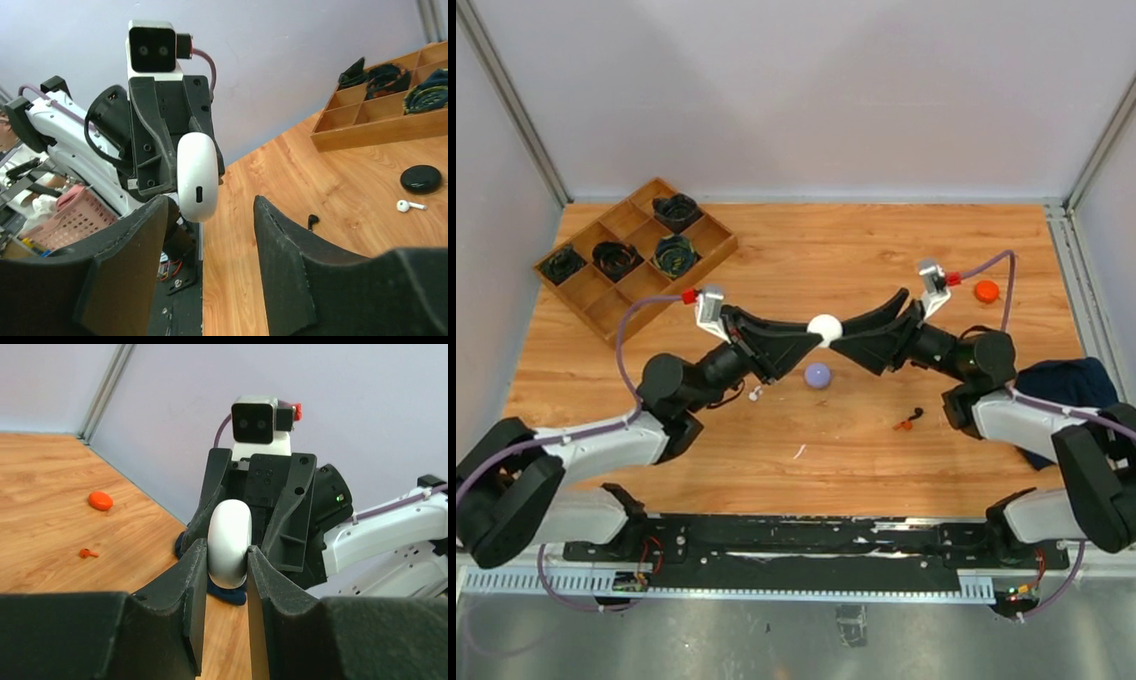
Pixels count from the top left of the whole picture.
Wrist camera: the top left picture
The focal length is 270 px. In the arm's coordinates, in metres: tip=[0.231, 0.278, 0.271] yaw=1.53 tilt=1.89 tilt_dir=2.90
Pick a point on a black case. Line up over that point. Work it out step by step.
Black case: at (420, 179)
Going straight down, the gripper lands at: (210, 202)
Gap right in the image: about 0.189 m
Gap up in the image: about 0.202 m
Image right, in the arm's axes = (cos(yaw), sin(yaw)) = (cos(1.53), sin(1.53)) = (0.041, 0.999)
Image up, in the arm's axes = (-sin(yaw), cos(yaw)) = (-0.999, 0.041)
Move = gap right * image right + gap up * image up = 0.189 * (0.041, 0.999) + 0.202 * (-0.999, 0.041) = (-0.194, 0.197) m
Target = tip + move = (0.231, 0.278) + (-0.194, 0.197) = (0.037, 0.475) m
Length of the move = sqrt((-0.194)^2 + 0.197^2) = 0.276 m
Lined up before moving (within 0.02 m)? 0.276 >= 0.02, so no
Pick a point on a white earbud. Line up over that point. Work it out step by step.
White earbud: at (410, 205)
Going straight down, the gripper lands at: (210, 202)
Gap right in the image: about 0.158 m
Gap up in the image: about 0.180 m
Image right, in the arm's axes = (cos(yaw), sin(yaw)) = (cos(1.53), sin(1.53)) = (0.041, 0.999)
Image up, in the arm's axes = (-sin(yaw), cos(yaw)) = (-0.999, 0.041)
Move = gap right * image right + gap up * image up = 0.158 * (0.041, 0.999) + 0.180 * (-0.999, 0.041) = (-0.173, 0.165) m
Target = tip + move = (0.231, 0.278) + (-0.173, 0.165) = (0.058, 0.443) m
Length of the move = sqrt((-0.173)^2 + 0.165^2) = 0.239 m
Lined up before moving (within 0.02 m)? 0.239 >= 0.02, so no
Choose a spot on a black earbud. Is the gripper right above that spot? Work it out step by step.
Black earbud: at (312, 221)
Going straight down, the gripper lands at: (210, 202)
Gap right in the image: about 0.029 m
Gap up in the image: about 0.231 m, after correcting for the viewing angle (in raw pixels, the point is below the landing spot)
Image right, in the arm's axes = (cos(yaw), sin(yaw)) = (cos(1.53), sin(1.53)) = (0.041, 0.999)
Image up, in the arm's axes = (-sin(yaw), cos(yaw)) = (-0.999, 0.041)
Move = gap right * image right + gap up * image up = 0.029 * (0.041, 0.999) + 0.231 * (-0.999, 0.041) = (-0.230, 0.038) m
Target = tip + move = (0.231, 0.278) + (-0.230, 0.038) = (0.001, 0.316) m
Length of the move = sqrt((-0.230)^2 + 0.038^2) = 0.233 m
Lined up (within 0.02 m)? 0.233 >= 0.02, so no
